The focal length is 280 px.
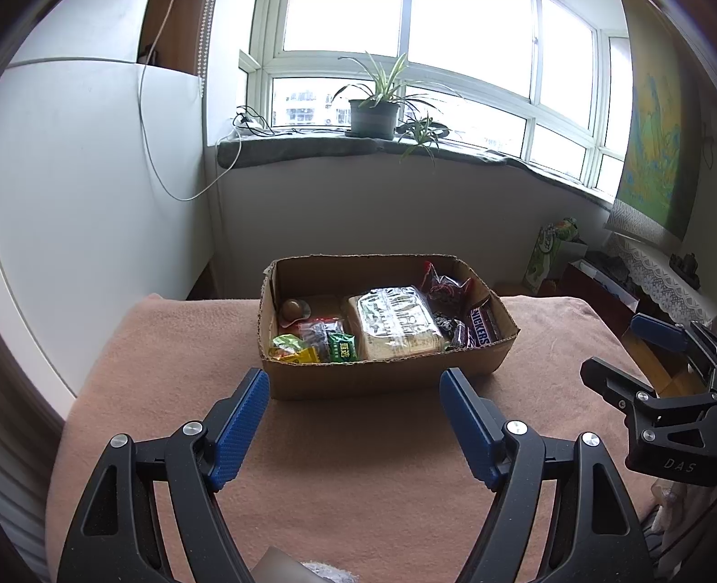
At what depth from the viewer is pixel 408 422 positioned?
23.7cm

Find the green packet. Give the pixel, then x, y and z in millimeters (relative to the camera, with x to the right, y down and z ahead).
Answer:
(343, 348), at (-14, 54, 260)

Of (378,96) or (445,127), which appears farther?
(445,127)

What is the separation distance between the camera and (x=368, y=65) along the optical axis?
1073 mm

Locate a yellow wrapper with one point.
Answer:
[306, 356]

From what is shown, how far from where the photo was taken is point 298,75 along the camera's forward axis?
107.4 centimetres

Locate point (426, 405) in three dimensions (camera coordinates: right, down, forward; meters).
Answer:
(0.067, 0.112, 0.255)

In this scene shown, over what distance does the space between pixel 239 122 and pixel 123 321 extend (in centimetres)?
84.4

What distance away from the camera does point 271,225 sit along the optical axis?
2.441 feet

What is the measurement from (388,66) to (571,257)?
123.6cm

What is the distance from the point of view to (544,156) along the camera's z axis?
1440mm

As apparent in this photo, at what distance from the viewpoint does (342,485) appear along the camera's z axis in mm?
182

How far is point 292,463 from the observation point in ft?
0.640

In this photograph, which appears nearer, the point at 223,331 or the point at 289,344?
the point at 289,344

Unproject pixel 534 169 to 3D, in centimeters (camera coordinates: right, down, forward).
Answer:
(61.1, -42.6, 76.2)

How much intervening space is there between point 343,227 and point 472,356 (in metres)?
0.606

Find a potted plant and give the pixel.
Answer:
[376, 103]

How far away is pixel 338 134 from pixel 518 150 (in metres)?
1.384

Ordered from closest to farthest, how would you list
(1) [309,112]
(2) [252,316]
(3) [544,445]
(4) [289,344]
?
(3) [544,445] < (4) [289,344] < (2) [252,316] < (1) [309,112]

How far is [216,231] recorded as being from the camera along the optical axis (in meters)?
0.729

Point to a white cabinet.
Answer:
[88,186]

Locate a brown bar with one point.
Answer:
[482,330]

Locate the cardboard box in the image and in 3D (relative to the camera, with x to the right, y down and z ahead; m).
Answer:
[382, 375], at (0.021, 0.073, 0.236)
